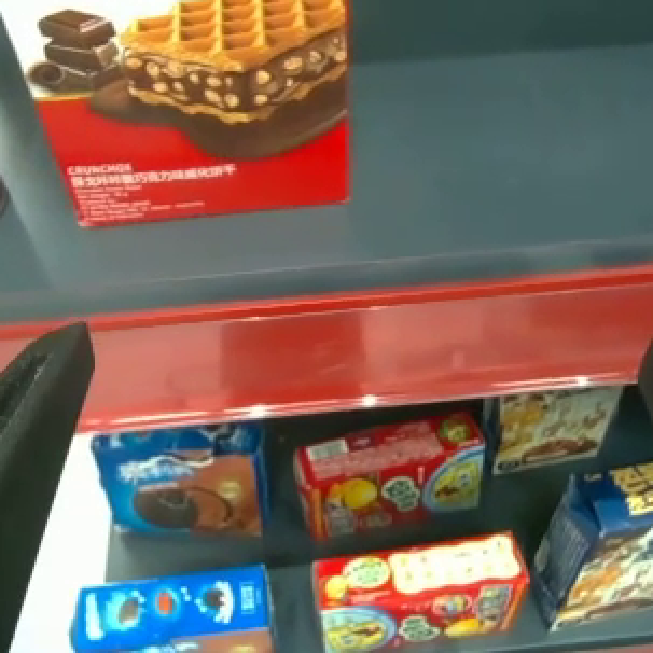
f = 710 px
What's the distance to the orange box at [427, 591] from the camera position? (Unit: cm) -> approximately 45.1 centimeters
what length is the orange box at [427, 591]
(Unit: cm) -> approximately 13.5 centimeters
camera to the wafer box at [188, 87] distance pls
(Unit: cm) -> approximately 19.5 centimeters
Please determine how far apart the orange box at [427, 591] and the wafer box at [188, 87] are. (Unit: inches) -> approximately 13.7 inches
